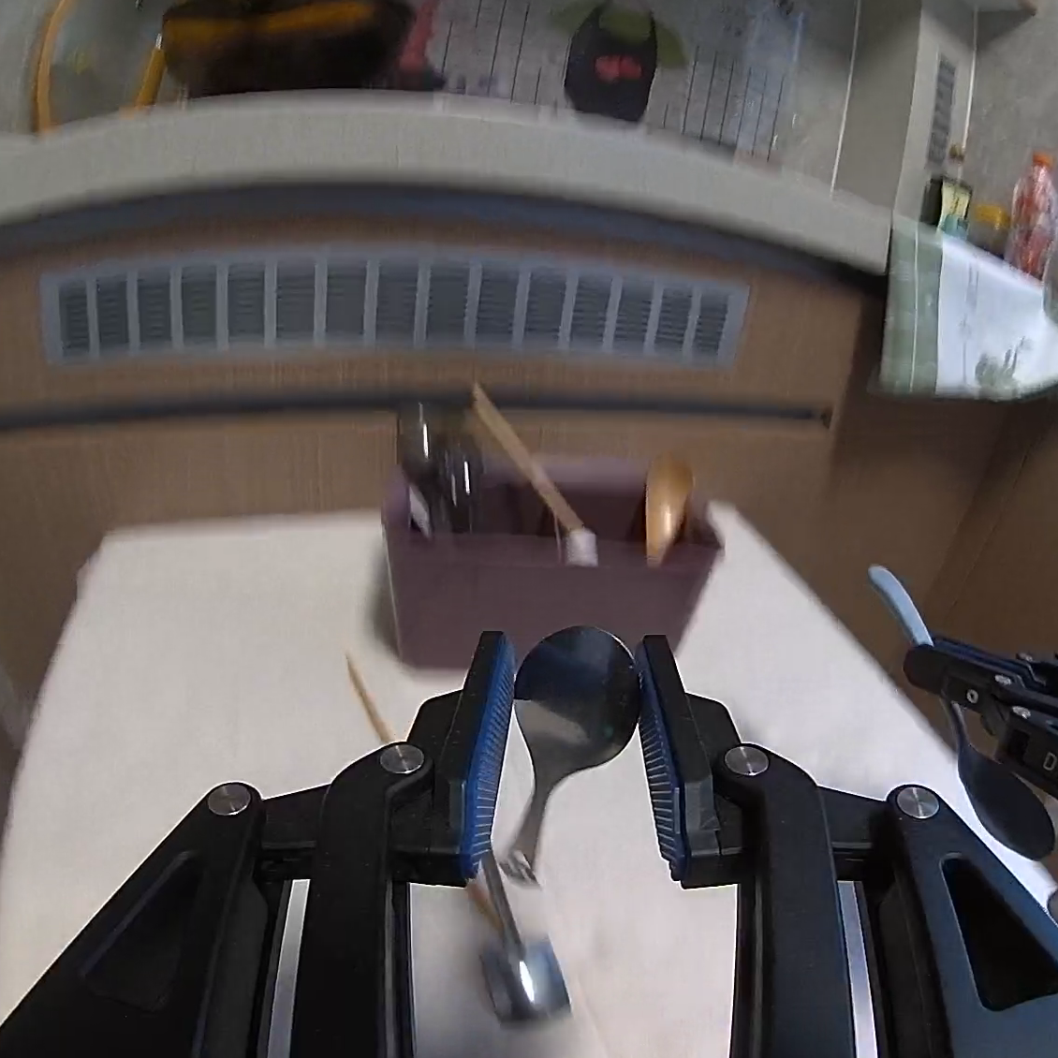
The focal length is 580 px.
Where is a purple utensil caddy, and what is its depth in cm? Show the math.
Location: (508, 577)
Opposite edges: (389, 571), (720, 551)
Span in the image = sqrt((720 - 389)**2 + (571 - 551)**2) = 332 px
Real span ~ 18.2 cm
Depth = focal length * real span / span in the image = 580 * 18.2 / 332 = 31.8 cm
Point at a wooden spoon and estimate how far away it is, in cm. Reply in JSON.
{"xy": [669, 479], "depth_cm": 36.6}
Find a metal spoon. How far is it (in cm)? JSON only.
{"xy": [576, 683], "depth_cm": 11.6}
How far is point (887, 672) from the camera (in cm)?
97.3
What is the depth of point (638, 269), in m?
0.44
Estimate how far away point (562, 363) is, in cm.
45.9
